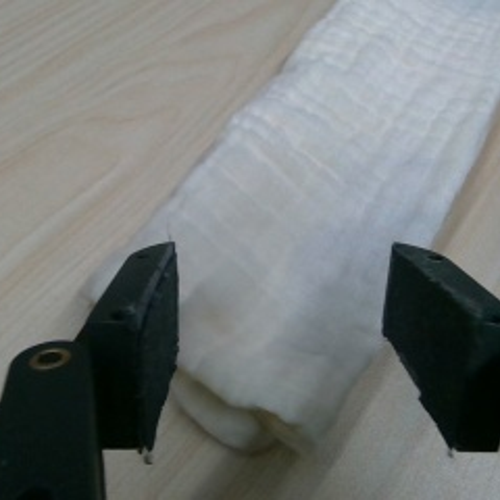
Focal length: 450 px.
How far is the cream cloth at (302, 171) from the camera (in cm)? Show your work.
Real size ≈ 8.0 cm
Opposite edges: (228, 125), (419, 244)
Apparent size = sqrt((419 - 228)^2 + (244 - 125)^2) = 225 px
Depth = focal length * real size / apparent size = 450 * 8.0 / 225 = 16.0 cm
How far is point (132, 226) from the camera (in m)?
0.147
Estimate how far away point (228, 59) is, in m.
0.186
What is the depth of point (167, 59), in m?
0.184
